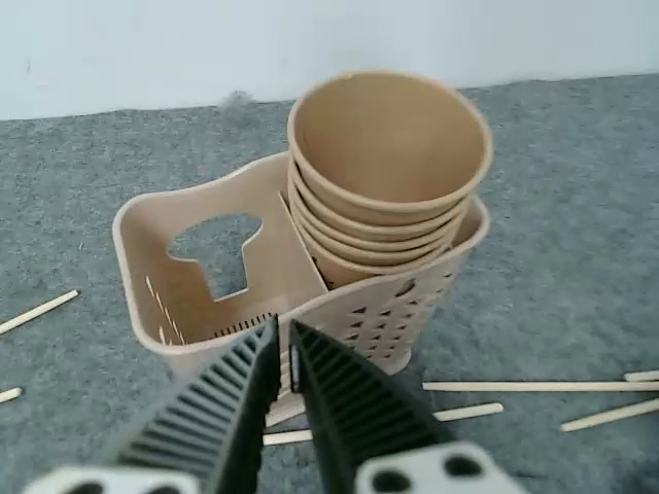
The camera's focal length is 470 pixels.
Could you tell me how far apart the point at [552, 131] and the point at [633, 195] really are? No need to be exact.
4 inches.
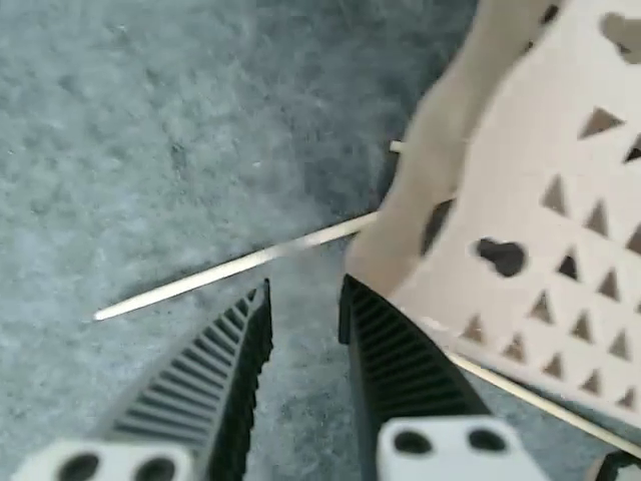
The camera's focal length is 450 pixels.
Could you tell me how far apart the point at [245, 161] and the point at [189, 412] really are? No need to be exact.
5 inches.
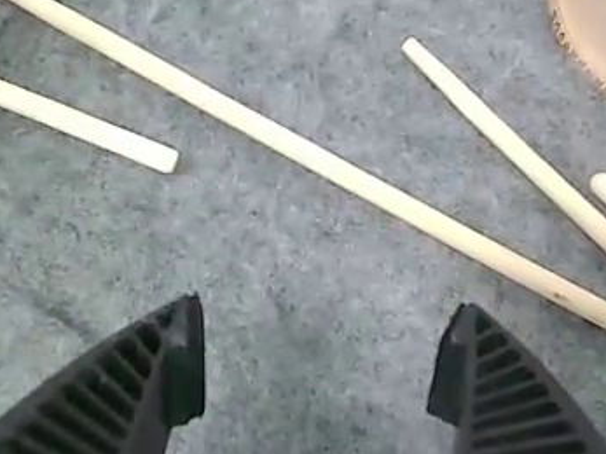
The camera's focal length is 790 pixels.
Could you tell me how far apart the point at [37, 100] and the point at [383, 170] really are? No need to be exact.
3 inches.
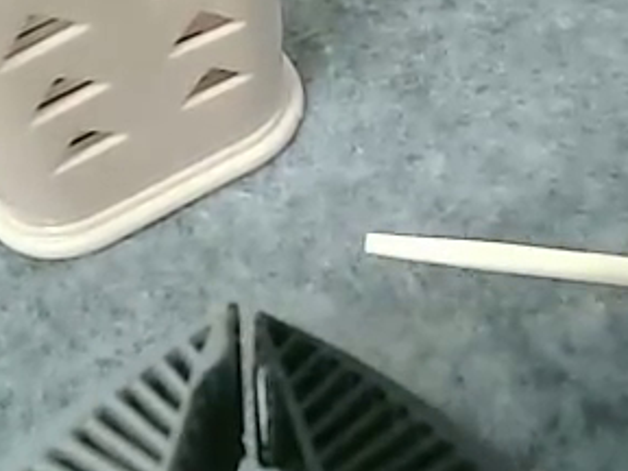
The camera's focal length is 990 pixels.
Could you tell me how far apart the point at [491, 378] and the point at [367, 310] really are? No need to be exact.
1 inch.
